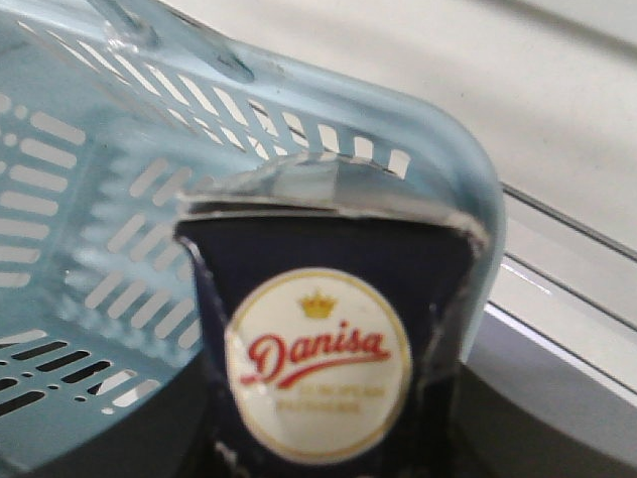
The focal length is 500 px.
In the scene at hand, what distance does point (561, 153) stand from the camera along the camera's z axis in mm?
429

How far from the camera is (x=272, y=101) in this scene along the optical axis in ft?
0.64

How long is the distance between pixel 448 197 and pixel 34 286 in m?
0.32

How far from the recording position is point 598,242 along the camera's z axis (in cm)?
41.3

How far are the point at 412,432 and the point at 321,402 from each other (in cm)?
1.5

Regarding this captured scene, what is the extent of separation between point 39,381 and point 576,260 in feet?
1.17

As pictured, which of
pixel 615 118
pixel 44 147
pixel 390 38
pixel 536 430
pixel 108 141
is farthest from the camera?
pixel 390 38

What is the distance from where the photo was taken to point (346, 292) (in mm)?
75

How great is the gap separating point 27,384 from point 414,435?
0.28 m

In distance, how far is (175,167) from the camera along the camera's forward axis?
14.34 inches

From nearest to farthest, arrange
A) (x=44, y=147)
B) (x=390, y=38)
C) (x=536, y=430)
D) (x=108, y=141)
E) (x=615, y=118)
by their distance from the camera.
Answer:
(x=536, y=430) → (x=44, y=147) → (x=108, y=141) → (x=615, y=118) → (x=390, y=38)

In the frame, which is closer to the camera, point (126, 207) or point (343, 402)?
point (343, 402)

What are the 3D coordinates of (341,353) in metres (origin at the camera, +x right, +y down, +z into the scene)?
(0.003, 0.017, 0.075)

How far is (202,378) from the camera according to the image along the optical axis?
0.08 m

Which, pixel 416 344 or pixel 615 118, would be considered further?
pixel 615 118

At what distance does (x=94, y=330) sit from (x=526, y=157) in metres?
0.38

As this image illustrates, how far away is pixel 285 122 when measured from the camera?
0.22m

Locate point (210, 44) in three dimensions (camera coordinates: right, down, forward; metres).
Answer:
(-0.040, -0.071, 0.180)

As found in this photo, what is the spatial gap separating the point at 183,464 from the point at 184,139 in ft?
1.04

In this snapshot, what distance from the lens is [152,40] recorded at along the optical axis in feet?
0.65

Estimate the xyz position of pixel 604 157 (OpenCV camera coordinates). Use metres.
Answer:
(0.239, -0.068, 0.419)

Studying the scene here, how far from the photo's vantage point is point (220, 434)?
75 mm

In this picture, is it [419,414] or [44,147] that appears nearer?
[419,414]
